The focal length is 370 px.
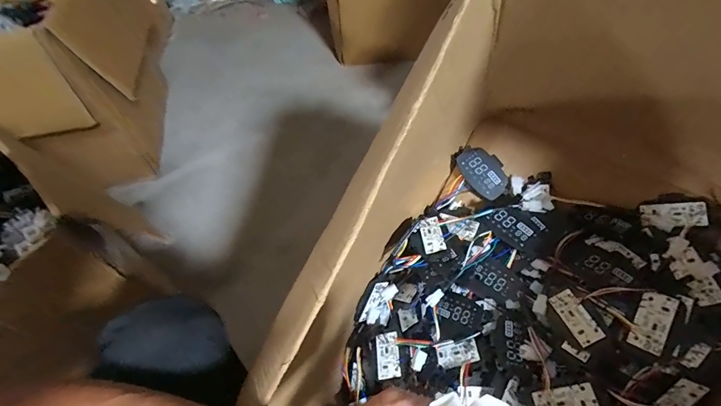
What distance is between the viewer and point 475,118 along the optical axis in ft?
2.29

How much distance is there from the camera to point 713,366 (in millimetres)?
547

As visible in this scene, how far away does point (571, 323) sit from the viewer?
1.863 feet

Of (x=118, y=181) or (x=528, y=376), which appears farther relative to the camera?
(x=118, y=181)

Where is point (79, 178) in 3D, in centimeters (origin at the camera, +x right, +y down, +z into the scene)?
(-71.3, -6.1, 94.1)

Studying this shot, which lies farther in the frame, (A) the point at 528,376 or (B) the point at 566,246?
(B) the point at 566,246

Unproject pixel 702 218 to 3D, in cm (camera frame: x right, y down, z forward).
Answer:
(53.2, 2.3, 57.7)

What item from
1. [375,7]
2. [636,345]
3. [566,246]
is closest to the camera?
[636,345]

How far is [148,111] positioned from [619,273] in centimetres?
113.0

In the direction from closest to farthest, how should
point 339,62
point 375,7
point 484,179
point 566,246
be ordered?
1. point 566,246
2. point 484,179
3. point 375,7
4. point 339,62

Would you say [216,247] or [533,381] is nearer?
[533,381]

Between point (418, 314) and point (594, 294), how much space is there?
28.2cm

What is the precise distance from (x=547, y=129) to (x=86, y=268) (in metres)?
0.81

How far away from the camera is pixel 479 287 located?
2.125 ft

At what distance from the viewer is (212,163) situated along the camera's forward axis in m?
1.15

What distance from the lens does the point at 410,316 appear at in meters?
0.68

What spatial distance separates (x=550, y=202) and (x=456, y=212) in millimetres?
162

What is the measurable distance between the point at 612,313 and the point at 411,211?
34.3cm

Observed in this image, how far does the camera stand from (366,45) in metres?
1.31

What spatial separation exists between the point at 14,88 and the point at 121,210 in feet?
1.25

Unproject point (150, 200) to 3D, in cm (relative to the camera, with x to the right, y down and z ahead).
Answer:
(-61.6, -0.7, 108.9)

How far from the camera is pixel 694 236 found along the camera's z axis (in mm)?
581

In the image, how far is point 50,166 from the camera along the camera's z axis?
0.88 metres
